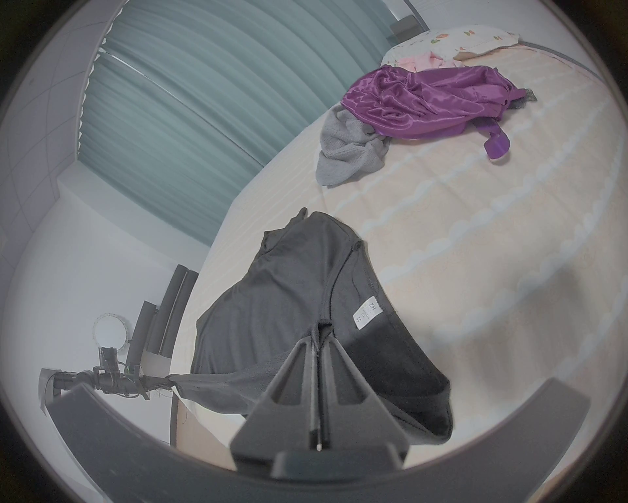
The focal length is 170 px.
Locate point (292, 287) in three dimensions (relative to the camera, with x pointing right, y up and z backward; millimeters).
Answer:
(-33, -56, -262)

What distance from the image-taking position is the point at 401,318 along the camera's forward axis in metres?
0.143

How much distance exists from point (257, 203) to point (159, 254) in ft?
6.950

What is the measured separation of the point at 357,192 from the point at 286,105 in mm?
1366

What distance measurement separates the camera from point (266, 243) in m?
0.364

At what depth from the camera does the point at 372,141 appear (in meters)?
0.261

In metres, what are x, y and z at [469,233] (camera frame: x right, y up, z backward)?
(0.152, 0.018, -0.129)

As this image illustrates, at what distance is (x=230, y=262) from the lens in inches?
21.66

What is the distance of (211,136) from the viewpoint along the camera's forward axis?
1.220m

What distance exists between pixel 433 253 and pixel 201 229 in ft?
8.747

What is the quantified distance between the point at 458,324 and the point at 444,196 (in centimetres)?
14.1

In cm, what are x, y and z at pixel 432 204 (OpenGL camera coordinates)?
(14.1, 5.6, -17.2)

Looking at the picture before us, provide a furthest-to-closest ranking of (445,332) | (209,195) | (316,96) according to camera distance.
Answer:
(209,195) > (316,96) > (445,332)

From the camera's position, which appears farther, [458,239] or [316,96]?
[316,96]

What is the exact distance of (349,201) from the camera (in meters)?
0.279

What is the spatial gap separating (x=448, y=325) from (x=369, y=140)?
300 millimetres

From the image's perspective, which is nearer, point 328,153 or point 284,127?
point 328,153

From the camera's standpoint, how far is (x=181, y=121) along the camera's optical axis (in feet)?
3.444

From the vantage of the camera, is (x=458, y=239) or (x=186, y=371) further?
(x=186, y=371)

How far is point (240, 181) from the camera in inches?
63.29

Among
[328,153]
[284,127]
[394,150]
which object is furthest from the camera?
[284,127]

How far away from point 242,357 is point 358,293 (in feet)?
0.772

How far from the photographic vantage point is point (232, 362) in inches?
10.41
